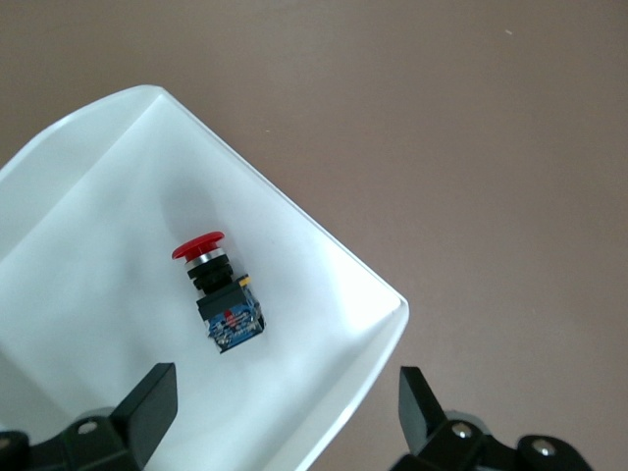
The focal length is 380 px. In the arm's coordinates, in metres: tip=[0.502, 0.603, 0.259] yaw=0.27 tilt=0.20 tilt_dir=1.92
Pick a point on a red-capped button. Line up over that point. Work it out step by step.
Red-capped button: at (203, 244)
Spot straight below the gripper: (303, 329)
Error right in the image ≈ -0.069 m
Error up in the image ≈ 0.064 m
Image right, in the arm's axes = (cos(yaw), sin(yaw)) = (cos(0.27), sin(0.27)) = (0.964, 0.267)
Image up, in the arm's axes = (-sin(yaw), cos(yaw)) = (-0.267, 0.964)
Move = error right * image right + error up * image up = -0.069 * (0.964, 0.267) + 0.064 * (-0.267, 0.964) = (-0.084, 0.043) m
Target = tip + move = (0.502, 0.603) + (-0.084, 0.043) = (0.418, 0.646) m
Distance to move = sqrt((-0.084)^2 + 0.043^2) = 0.094 m
Lined up already (within 0.02 m)? 0.094 >= 0.02, so no
